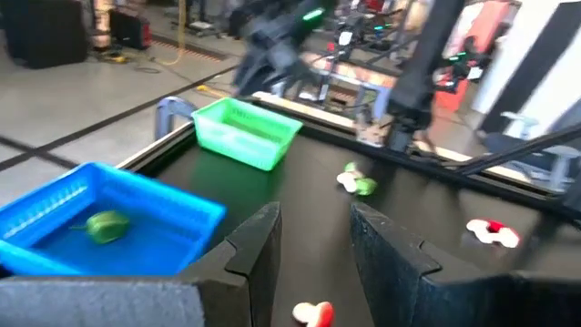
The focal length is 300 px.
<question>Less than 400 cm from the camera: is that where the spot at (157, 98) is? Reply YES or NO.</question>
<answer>YES</answer>
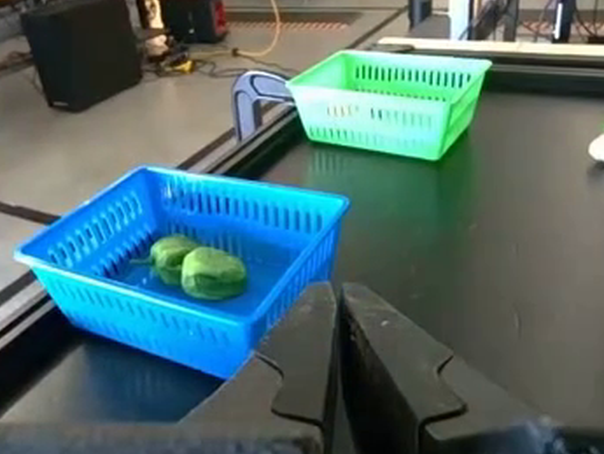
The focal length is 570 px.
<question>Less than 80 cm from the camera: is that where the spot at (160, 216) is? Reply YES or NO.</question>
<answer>YES</answer>
